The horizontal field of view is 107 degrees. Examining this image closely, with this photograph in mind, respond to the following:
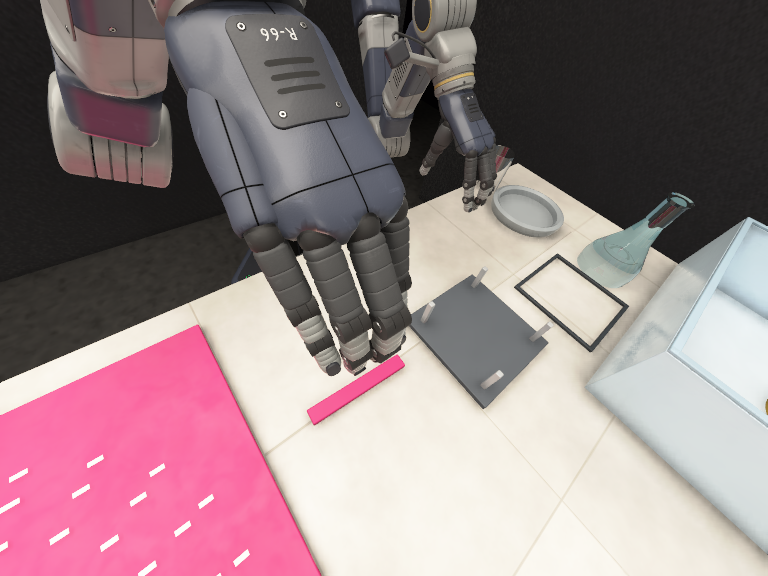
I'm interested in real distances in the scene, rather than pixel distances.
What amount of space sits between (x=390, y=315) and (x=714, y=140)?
1.36 meters

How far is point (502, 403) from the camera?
0.48m

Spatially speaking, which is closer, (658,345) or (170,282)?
(658,345)

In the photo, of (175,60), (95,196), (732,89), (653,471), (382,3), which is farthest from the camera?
(95,196)

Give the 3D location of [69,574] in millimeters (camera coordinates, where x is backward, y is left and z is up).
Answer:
(-295, 327, -298)

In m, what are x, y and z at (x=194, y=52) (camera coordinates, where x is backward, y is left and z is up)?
(-0.102, 0.068, 0.085)

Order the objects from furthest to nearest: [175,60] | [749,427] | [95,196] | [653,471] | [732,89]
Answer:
[95,196] > [732,89] > [653,471] > [749,427] > [175,60]

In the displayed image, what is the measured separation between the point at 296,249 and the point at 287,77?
114.3 centimetres

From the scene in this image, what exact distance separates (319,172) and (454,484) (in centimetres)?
44.9

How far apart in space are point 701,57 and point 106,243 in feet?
7.97

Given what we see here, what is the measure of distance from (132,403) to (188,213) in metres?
1.49

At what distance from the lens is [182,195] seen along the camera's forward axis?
4.841ft

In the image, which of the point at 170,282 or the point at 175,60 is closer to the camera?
the point at 175,60

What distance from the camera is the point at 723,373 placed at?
1.844 feet

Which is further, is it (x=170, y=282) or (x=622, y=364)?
(x=170, y=282)

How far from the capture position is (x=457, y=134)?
0.42 m

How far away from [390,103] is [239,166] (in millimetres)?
561

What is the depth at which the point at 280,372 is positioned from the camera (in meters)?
0.46

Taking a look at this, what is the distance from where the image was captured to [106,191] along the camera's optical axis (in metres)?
1.27

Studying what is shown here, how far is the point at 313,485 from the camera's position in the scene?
376 millimetres

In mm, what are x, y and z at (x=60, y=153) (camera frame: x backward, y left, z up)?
(-259, 296, 123)

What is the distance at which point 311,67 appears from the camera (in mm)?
111

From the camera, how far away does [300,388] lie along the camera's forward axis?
44.6cm
